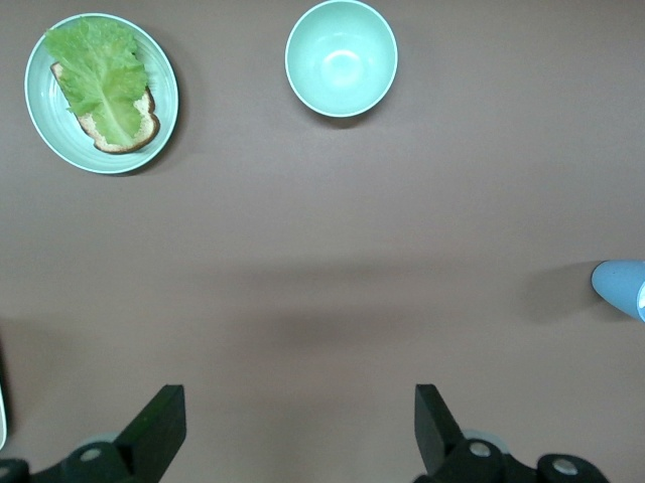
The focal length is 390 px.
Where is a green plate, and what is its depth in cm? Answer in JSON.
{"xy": [49, 130], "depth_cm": 51.8}
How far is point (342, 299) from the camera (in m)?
0.566
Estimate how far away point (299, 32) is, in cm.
47.3
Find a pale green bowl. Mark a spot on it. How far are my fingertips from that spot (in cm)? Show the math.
Where the fingertips would meet: at (301, 393), depth ≈ 16.4 cm
Pale green bowl: at (342, 59), depth ≈ 50.5 cm
Forward = object depth − fingertip depth = 50.5 − 16.4 = 34.1 cm
Right of the fingertips ≈ 3.2 cm
Down from the fingertips ≈ -30.4 cm
Distance = √(forward² + right² + down²) = √(34.1² + 3.2² + (-30.4)²) = 45.8 cm
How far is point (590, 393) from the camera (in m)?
0.584
